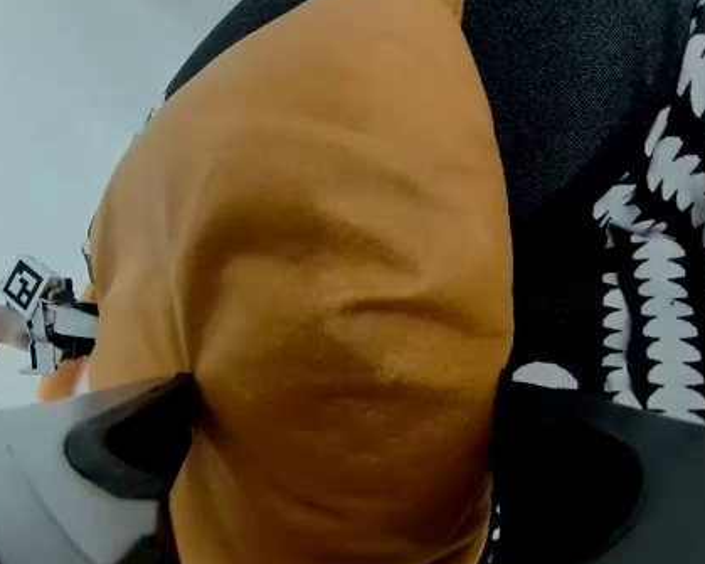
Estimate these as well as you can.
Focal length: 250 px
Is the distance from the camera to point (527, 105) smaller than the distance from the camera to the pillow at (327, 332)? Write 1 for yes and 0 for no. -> 0
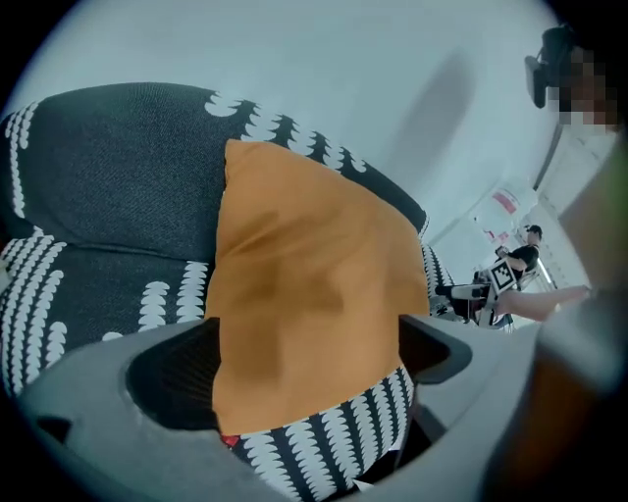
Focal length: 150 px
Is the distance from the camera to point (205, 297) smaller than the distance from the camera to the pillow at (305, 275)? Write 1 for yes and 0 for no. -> 0
